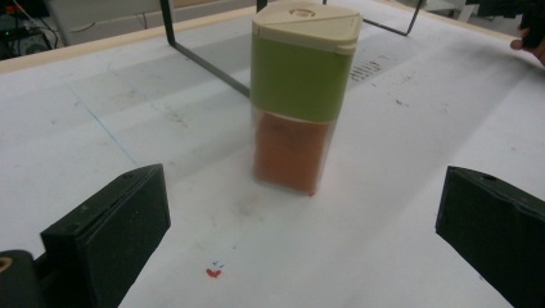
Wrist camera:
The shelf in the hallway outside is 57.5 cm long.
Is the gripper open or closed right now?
It is open.
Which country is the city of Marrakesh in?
Morocco
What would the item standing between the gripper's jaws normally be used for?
It is normally used for storing something, such as a spice or other dry food.
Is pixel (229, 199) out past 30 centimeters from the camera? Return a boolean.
False
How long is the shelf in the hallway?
57.5 cm
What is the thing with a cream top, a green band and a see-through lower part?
It is a small plastic container with orange-red contents.
